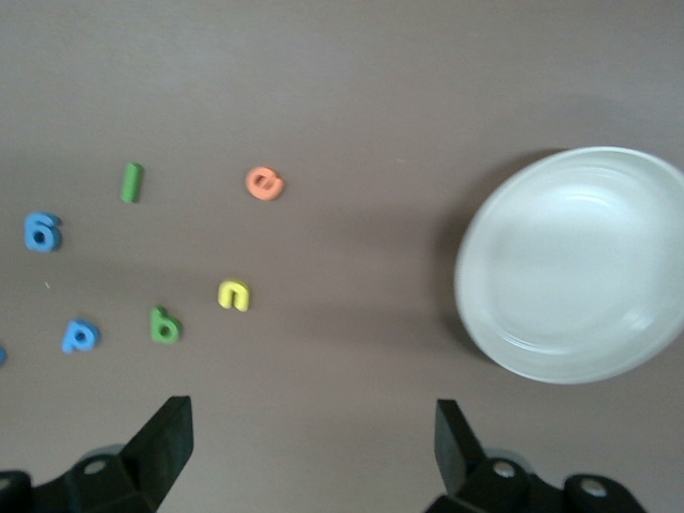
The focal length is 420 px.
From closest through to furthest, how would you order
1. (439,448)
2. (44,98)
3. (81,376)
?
(439,448)
(44,98)
(81,376)

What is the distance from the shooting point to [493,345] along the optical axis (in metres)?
0.356

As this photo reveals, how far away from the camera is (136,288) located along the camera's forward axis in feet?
1.204

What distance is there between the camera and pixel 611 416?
0.392 m

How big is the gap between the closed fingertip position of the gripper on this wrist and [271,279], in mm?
209

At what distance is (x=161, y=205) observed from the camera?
13.56 inches

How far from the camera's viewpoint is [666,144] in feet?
1.054

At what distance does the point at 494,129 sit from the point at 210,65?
224mm

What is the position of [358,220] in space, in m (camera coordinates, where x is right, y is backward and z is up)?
(0.011, -0.344, 0.031)

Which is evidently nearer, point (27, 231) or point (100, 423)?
point (27, 231)

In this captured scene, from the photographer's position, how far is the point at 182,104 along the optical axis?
0.321 m

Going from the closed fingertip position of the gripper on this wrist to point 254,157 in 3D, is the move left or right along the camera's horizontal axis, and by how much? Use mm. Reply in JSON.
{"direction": "left", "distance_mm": 61}

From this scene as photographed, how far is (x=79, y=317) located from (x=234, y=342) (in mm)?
144

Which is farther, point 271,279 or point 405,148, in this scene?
point 271,279

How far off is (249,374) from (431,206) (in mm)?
227

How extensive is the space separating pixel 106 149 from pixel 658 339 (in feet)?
1.584

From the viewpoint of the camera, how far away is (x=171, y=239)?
1.158ft

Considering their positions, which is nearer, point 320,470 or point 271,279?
point 271,279

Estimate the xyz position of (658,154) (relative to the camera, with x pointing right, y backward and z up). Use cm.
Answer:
(24.8, -32.4, 8.2)

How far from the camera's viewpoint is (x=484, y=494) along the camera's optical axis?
95 millimetres

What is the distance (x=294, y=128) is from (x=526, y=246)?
8.34 inches

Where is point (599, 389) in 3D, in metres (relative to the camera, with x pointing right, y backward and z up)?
(0.239, -0.384, -0.123)

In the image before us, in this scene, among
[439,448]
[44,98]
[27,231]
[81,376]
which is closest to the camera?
[439,448]

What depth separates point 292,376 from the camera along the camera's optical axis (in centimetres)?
38.9

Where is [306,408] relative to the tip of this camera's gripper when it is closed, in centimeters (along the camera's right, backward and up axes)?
(-2.6, -23.5, -8.6)

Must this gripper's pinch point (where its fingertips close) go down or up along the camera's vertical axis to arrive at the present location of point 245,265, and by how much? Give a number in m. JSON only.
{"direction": "up", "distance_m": 0.053}

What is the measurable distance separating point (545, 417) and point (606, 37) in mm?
329
